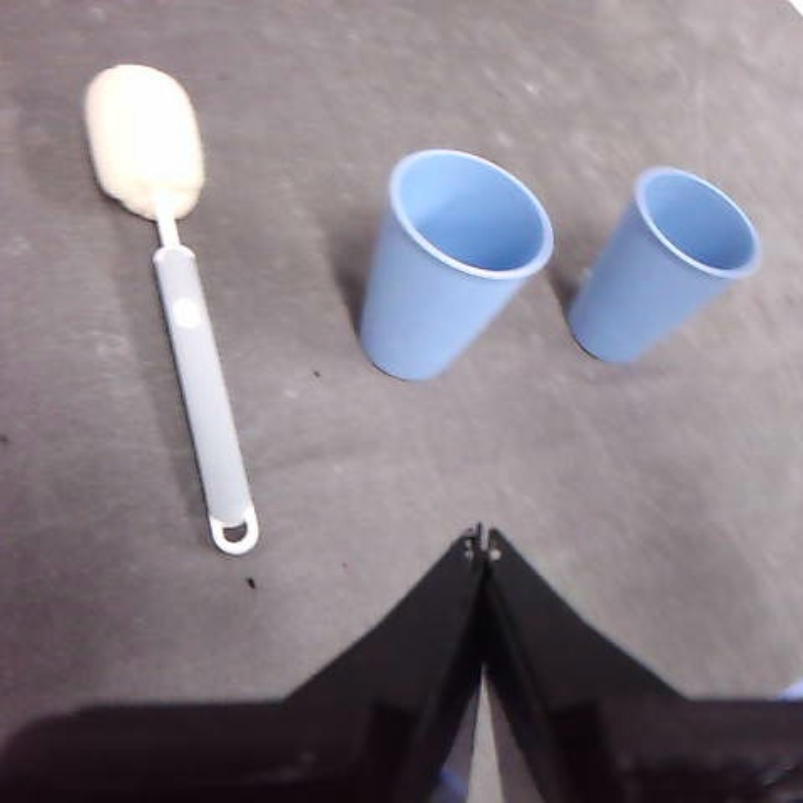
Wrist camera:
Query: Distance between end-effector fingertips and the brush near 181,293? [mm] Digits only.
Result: 298
